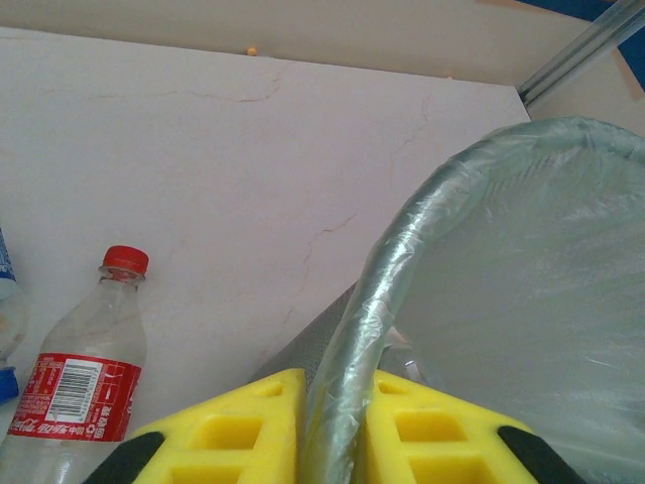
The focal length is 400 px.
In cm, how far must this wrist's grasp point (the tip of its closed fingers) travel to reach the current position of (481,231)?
11.3

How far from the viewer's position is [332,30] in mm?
493

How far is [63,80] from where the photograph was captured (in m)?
0.359

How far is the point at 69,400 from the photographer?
0.731 ft

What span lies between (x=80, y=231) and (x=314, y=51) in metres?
0.363

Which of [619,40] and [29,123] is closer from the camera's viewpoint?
[29,123]

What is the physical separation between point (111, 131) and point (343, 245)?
0.245m

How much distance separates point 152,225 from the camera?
342 mm

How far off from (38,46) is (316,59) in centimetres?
31.1

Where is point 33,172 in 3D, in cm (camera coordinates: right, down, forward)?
(-23.5, -5.6, 31.9)

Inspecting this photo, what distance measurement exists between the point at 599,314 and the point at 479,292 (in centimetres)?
6.4

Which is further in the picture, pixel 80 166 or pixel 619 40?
pixel 619 40

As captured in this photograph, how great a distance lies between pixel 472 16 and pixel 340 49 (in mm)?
187

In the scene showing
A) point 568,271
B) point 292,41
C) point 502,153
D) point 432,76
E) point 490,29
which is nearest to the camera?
point 502,153

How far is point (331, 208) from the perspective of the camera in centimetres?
42.8

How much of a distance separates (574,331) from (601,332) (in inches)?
0.49

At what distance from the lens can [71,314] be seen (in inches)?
10.14

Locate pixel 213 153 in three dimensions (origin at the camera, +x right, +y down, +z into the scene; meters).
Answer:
(-0.109, -0.087, 0.394)

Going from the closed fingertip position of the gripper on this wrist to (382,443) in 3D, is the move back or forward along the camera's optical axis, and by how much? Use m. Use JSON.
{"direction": "back", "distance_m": 0.033}

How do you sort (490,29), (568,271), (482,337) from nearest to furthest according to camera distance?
(568,271)
(482,337)
(490,29)

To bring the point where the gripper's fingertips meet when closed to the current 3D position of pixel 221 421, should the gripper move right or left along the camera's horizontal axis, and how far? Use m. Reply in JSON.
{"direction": "left", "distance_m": 0.020}

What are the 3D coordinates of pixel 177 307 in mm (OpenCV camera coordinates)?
(-119, 54, 325)

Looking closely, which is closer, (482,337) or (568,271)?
(568,271)

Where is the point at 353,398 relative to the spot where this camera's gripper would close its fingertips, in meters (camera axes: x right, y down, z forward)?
(0.004, -0.007, -0.023)

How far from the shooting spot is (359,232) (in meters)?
0.430

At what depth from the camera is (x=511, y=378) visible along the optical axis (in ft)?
0.731

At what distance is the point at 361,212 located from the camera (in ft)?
1.451
